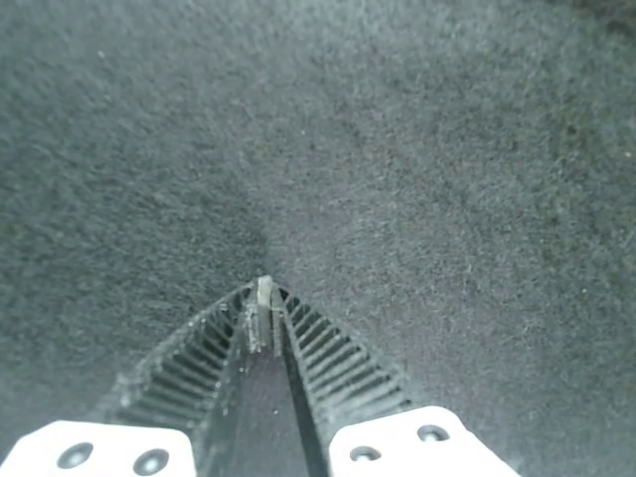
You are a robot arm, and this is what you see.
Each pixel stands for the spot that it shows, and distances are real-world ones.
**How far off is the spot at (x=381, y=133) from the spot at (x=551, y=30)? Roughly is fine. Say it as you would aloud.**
sixty-one millimetres

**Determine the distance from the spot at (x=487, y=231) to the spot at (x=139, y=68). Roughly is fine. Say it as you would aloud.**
one hundred eight millimetres

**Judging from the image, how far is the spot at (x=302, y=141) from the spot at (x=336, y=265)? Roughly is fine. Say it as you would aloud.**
thirty-seven millimetres

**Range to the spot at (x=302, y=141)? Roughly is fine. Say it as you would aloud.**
one hundred twenty-nine millimetres

